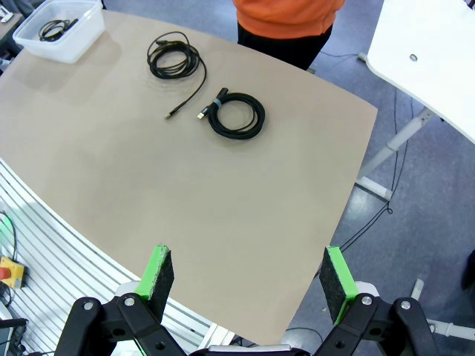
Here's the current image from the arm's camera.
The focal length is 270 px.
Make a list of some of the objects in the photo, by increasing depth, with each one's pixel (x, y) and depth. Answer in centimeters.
1. coiled black cable: [250, 130]; 54.7 cm
2. clear plastic container: [90, 25]; 60.8 cm
3. coiled black cable: [159, 47]; 64.2 cm
4. coiled black cable: [52, 30]; 68.8 cm
5. white table: [425, 49]; 69.0 cm

